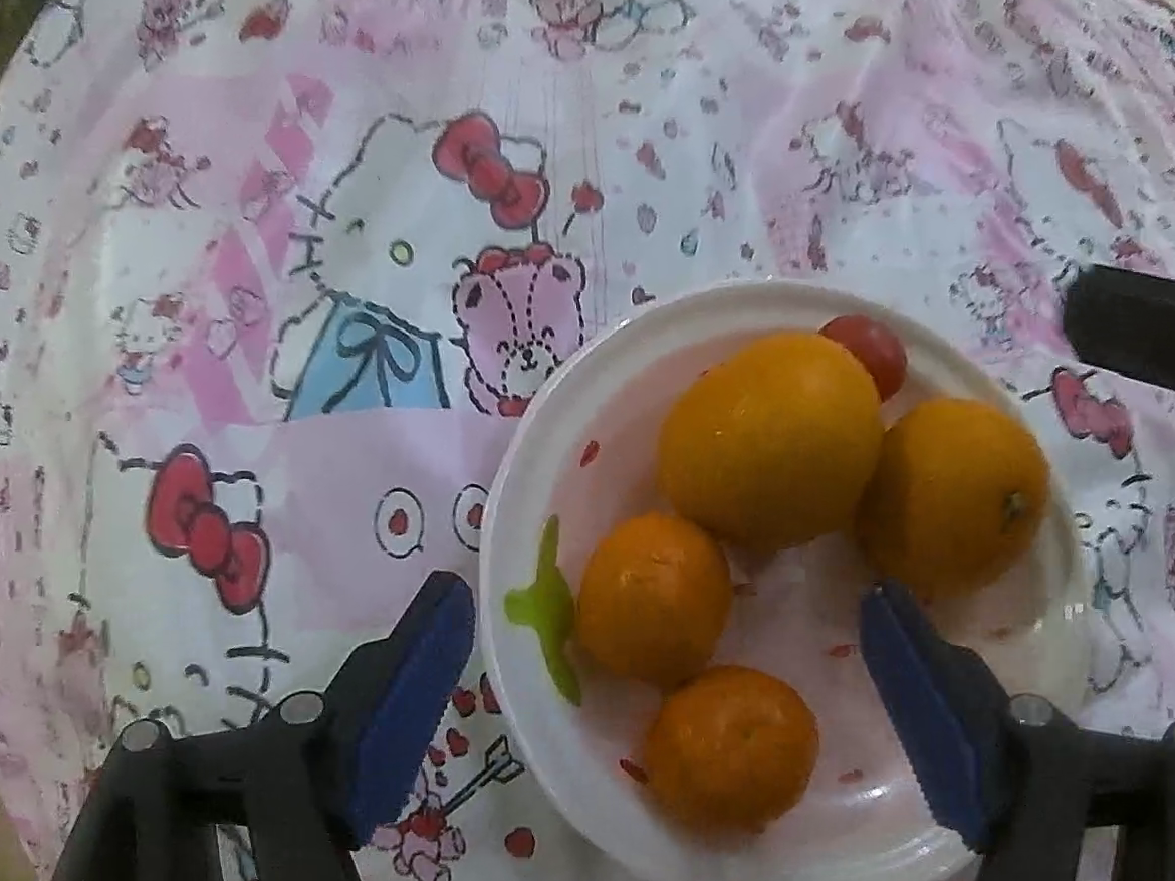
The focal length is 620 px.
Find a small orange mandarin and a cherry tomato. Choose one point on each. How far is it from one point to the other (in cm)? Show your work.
Small orange mandarin: pixel (658, 587), depth ~ 14.3 cm
Cherry tomato: pixel (881, 352), depth ~ 19.0 cm
Difference across the image ~ 9.4 cm
Depth difference = 19.0 - 14.3 = 4.7 cm
Distance = sqrt(difference across the image**2 + depth difference**2) = sqrt(9.4**2 + 4.7**2) = 10.5 cm
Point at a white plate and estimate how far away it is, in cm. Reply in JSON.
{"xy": [859, 846], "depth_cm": 14.1}
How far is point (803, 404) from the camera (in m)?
0.150
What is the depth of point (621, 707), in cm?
15.4
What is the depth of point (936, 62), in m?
0.299
